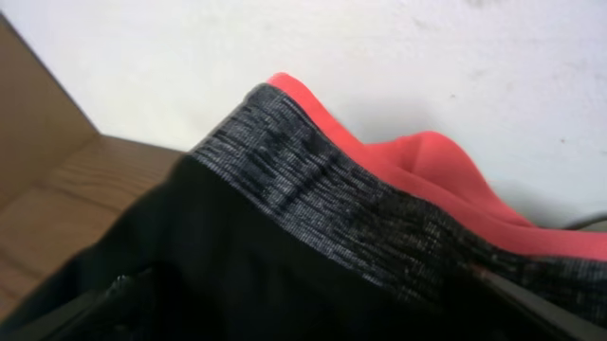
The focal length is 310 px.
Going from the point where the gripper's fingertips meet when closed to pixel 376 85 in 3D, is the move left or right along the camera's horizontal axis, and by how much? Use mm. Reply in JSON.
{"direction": "right", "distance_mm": 39}

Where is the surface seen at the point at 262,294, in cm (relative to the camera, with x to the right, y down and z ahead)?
(-1.4, 3.8, 9.5)

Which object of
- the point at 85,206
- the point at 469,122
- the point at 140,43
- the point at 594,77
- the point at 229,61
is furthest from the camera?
the point at 85,206

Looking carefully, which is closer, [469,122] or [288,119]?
[288,119]

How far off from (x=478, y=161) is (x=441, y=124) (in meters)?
0.031

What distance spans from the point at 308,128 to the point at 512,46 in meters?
0.093

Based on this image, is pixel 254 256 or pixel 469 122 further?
pixel 469 122

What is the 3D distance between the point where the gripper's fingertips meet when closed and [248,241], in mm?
21

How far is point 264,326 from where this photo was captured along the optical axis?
0.091 metres

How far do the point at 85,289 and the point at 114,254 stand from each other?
1.1 cm

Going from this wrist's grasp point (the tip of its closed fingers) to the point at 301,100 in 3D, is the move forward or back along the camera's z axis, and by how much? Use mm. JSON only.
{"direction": "forward", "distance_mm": 22}

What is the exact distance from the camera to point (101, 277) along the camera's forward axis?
0.286 ft

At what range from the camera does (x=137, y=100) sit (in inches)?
10.75

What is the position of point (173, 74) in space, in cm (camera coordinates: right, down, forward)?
(-10.0, -7.2, 23.0)

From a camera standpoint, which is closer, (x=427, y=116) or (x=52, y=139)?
(x=427, y=116)

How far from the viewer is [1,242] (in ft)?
0.815

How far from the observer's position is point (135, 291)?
0.083 metres

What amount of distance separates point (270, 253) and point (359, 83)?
11.1cm

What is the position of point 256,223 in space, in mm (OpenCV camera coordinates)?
(-16, 17, 103)

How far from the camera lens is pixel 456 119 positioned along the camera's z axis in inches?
6.32

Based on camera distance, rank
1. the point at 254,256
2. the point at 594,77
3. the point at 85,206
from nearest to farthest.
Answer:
the point at 254,256 → the point at 594,77 → the point at 85,206

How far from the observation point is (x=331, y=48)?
16.3 cm

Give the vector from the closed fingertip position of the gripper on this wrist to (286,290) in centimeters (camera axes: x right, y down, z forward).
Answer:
(-0.5, 0.4, 0.1)

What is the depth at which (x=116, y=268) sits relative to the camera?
8.9cm

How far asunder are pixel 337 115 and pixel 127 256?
0.454 ft

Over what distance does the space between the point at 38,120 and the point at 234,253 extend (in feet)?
1.003

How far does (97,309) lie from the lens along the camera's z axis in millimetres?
68
